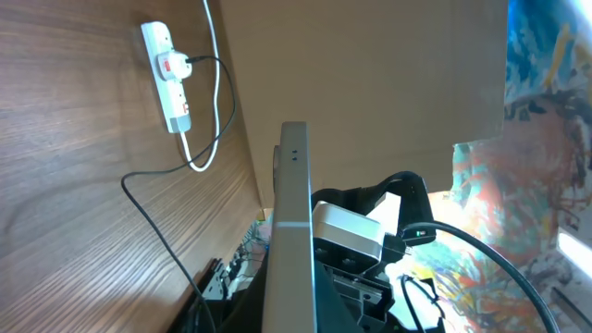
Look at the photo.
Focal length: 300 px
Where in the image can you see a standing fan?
I don't see a standing fan.
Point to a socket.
(166,93)
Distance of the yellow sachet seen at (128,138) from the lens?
This photo doesn't show any yellow sachet.
